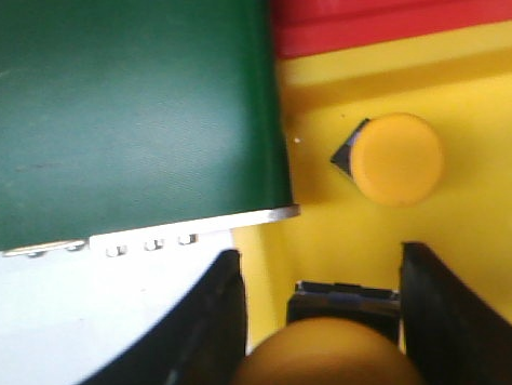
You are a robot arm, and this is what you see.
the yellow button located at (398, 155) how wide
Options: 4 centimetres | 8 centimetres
4 centimetres

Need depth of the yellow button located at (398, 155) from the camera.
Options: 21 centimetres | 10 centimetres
21 centimetres

